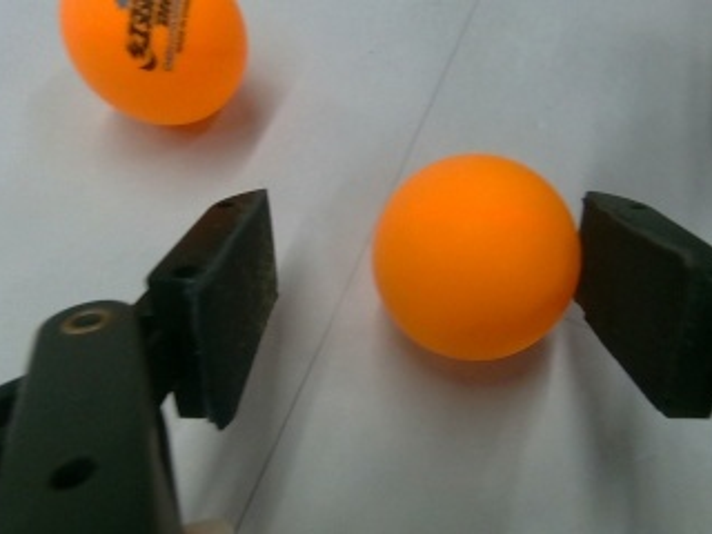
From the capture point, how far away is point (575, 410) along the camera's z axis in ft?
0.336

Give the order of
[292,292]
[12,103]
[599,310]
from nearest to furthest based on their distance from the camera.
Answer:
[599,310] → [292,292] → [12,103]

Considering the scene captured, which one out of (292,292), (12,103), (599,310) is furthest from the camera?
(12,103)

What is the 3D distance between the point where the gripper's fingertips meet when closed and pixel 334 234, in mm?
23

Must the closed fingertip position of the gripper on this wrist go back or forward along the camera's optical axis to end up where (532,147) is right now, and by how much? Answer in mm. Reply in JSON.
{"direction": "forward", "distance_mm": 30}

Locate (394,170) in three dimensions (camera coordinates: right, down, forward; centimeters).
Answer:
(1.1, -2.6, 13.1)

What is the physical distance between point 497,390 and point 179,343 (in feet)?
0.221

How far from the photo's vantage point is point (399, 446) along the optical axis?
9.8 cm

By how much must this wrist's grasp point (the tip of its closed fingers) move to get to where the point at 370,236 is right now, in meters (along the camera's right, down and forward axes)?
(-0.009, -0.003, 0.014)

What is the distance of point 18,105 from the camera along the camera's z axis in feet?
0.441

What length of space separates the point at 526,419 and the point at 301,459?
4.8 cm

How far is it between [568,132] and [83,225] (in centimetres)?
13.3

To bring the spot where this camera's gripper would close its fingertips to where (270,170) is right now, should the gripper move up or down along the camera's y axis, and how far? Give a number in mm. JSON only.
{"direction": "up", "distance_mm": 21}

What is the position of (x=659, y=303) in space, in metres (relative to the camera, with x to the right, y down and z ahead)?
(0.048, 0.006, 0.073)

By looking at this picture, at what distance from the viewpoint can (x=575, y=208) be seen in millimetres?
126

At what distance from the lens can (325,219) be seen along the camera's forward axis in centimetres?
12.3

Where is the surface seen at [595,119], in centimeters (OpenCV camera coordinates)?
(7.4, -4.6, 14.4)

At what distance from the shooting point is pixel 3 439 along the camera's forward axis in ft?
0.212

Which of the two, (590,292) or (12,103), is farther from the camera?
(12,103)

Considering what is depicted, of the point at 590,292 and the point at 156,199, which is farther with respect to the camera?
the point at 156,199

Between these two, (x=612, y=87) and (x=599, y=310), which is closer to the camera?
(x=599, y=310)

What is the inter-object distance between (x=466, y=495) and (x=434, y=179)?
0.062m

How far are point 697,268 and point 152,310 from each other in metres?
0.079

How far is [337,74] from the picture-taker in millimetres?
147

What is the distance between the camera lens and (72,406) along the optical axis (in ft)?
0.180

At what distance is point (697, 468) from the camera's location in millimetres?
97
